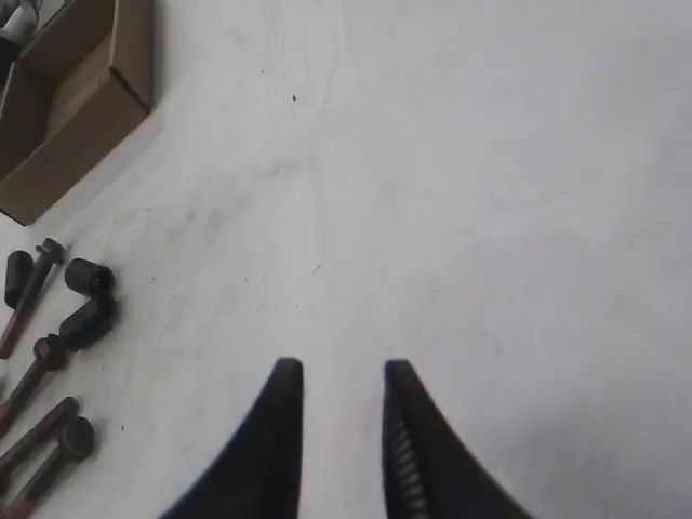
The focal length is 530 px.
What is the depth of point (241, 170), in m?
0.292
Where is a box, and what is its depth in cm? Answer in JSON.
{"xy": [80, 121], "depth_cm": 37.9}
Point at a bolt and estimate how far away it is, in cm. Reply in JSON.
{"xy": [51, 251], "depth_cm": 36.9}
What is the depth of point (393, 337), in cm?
19.6
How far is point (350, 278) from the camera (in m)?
0.217
